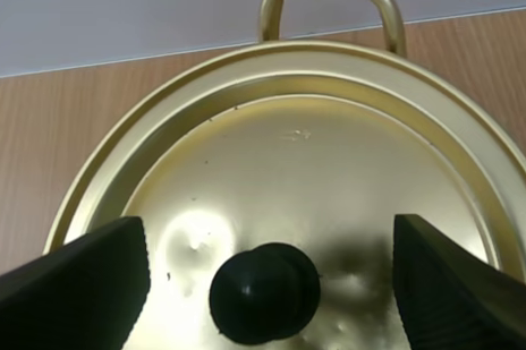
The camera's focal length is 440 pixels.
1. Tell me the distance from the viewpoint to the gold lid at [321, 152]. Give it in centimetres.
15.2 centimetres.
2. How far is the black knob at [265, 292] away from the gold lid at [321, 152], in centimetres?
5.3 centimetres.
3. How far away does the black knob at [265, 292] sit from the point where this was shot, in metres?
0.113 metres.
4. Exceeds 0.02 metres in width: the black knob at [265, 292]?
Yes.
